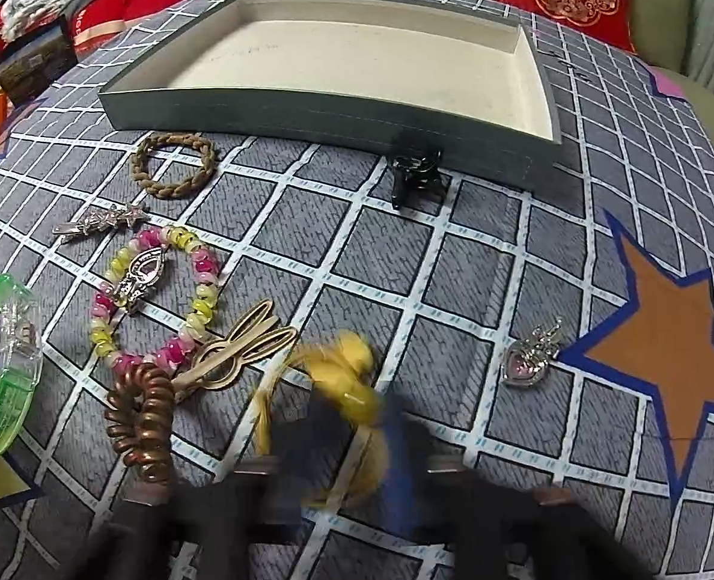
Input: Depth estimate for the spot at (545, 398), please.
Output: 12.6 centimeters
Input: The spot at (591, 31) or the spot at (54, 140), farther from camera?
Output: the spot at (591, 31)
Input: What distance is the spot at (592, 371) from the camera at?
Output: 13.1 centimeters
Input: Tell me how far into the scene the spot at (215, 193) sits, measured from the camera.
Output: 17.4 centimeters
Input: Range to the spot at (665, 324)?
Output: 14.2 centimeters
Input: 9 centimeters — is the spot at (338, 103) closer than that to the camera? Return a boolean.
Output: false
Input: In the actual world, the spot at (591, 31) is how far from the spot at (54, 140)?
Output: 109.4 centimeters
